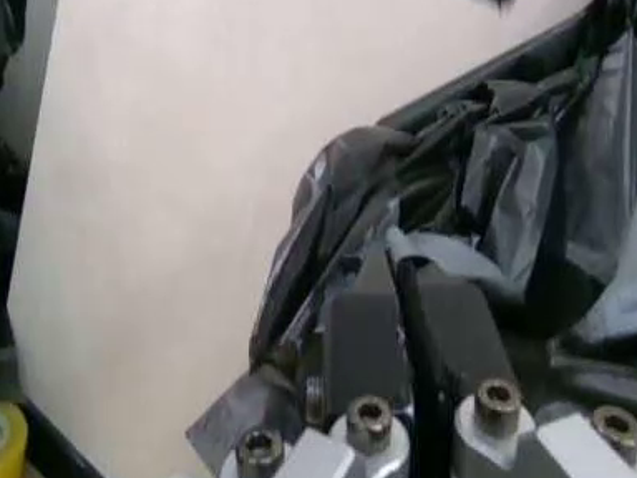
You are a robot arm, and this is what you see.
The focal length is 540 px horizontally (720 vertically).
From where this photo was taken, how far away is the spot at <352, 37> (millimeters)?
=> ~480 millimeters
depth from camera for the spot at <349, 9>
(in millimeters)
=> ~481 millimeters
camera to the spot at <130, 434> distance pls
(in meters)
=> ~0.616 meters
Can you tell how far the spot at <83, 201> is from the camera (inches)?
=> ~25.5 inches
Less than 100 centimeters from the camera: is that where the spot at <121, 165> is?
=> yes
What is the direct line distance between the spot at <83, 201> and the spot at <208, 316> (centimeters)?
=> ~20.8 centimeters
